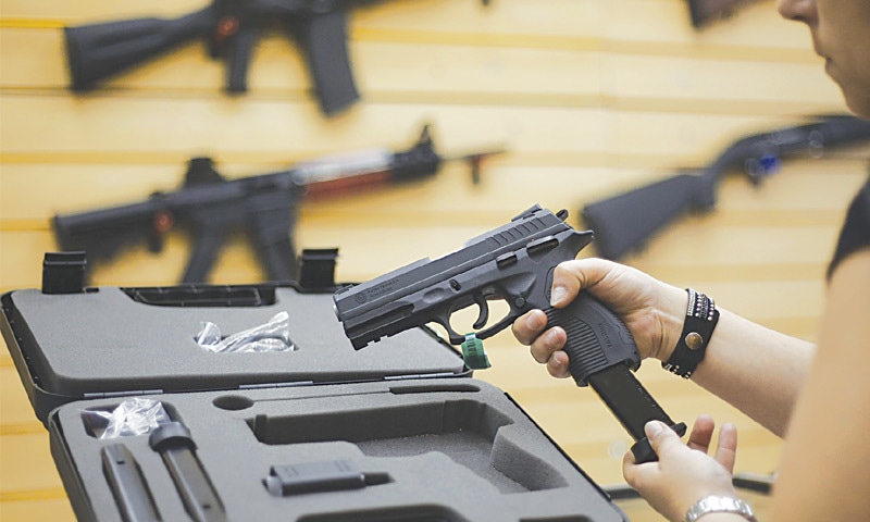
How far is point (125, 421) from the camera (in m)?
1.260
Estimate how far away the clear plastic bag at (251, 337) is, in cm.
139.4
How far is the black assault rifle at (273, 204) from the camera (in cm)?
170.8
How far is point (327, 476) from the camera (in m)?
1.181
